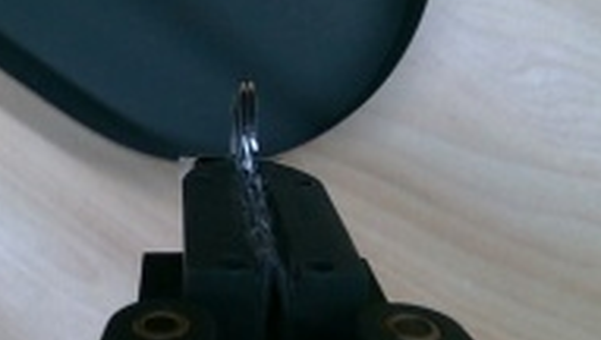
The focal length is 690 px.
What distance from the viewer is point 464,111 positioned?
27.1cm

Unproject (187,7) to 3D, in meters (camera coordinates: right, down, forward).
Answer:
(-0.043, -0.061, 0.258)

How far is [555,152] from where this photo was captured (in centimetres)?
27.5

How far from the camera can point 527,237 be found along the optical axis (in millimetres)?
274

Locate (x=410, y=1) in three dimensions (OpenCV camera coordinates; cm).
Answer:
(3.9, -6.2, 26.3)

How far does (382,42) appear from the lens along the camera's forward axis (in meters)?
0.27

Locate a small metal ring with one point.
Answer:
(247, 118)

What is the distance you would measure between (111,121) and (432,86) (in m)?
0.12

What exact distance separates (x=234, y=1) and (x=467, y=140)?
0.10 metres

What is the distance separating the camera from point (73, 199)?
9.97 inches

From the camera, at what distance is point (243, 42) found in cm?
26.1

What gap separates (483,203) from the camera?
272 millimetres

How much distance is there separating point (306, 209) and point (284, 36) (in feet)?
0.58

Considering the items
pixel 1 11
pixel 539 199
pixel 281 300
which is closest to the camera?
pixel 281 300

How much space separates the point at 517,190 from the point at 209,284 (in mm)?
215

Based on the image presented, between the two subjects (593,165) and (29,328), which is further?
(593,165)

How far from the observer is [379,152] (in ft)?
0.88

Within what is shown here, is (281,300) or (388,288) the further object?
(388,288)
